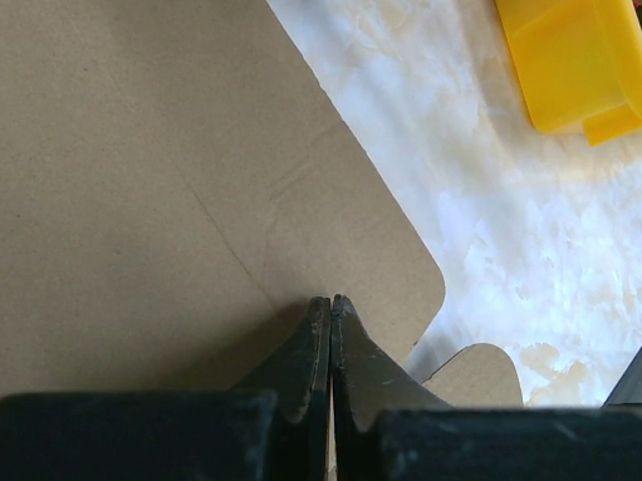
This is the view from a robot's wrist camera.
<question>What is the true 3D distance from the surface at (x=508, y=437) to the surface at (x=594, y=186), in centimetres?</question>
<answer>About 29.5 cm.</answer>
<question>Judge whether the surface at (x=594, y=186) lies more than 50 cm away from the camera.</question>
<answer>No</answer>
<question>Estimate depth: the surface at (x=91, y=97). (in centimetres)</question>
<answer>Somewhere near 13.0 cm.</answer>
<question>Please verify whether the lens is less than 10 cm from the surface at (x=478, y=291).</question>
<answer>No</answer>
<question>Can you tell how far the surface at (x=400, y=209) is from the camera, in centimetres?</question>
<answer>18.1 cm or so.</answer>
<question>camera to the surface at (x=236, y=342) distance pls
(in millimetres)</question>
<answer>Around 137 mm.</answer>
